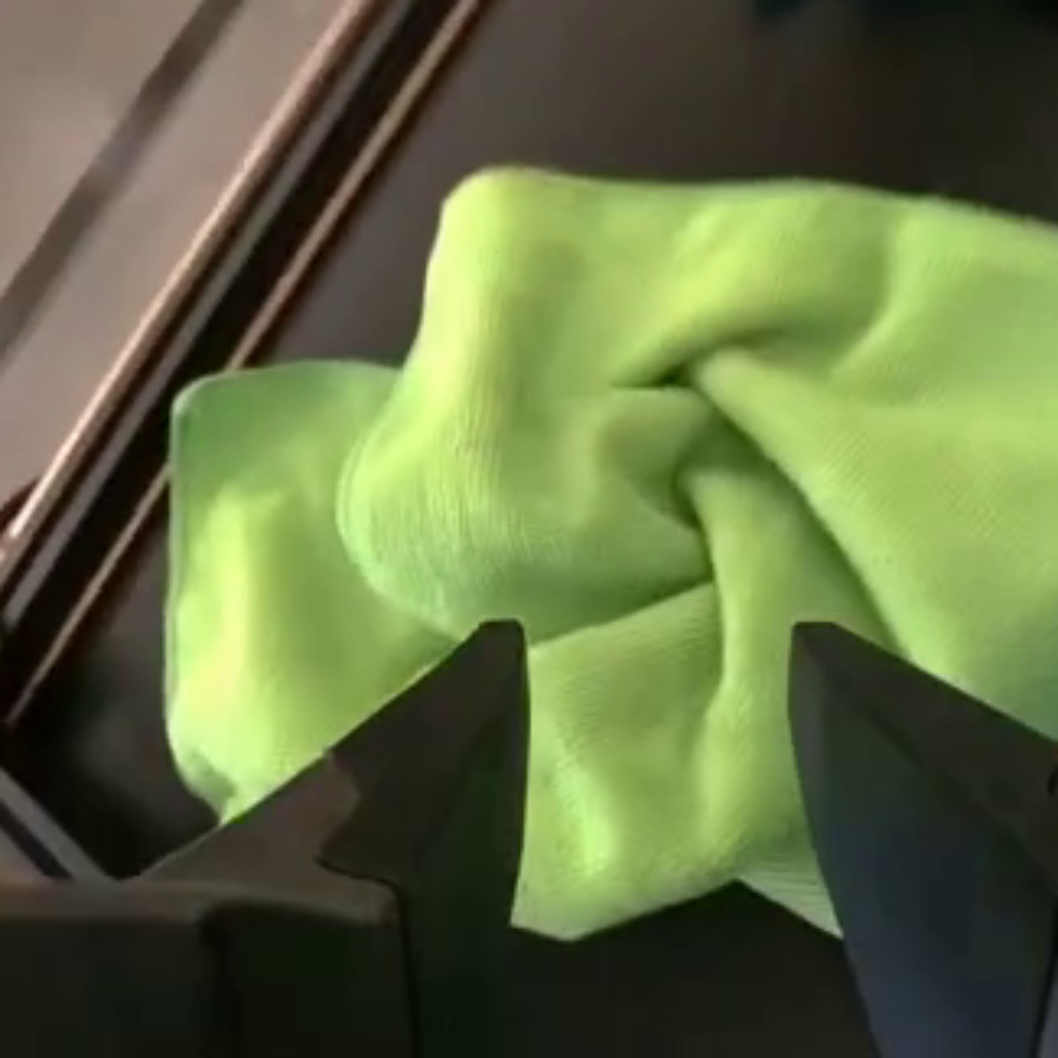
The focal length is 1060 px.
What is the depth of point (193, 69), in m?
1.44
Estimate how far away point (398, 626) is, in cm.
28.0
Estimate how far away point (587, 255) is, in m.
0.27
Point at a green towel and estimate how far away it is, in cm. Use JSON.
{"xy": [782, 444], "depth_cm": 23.7}
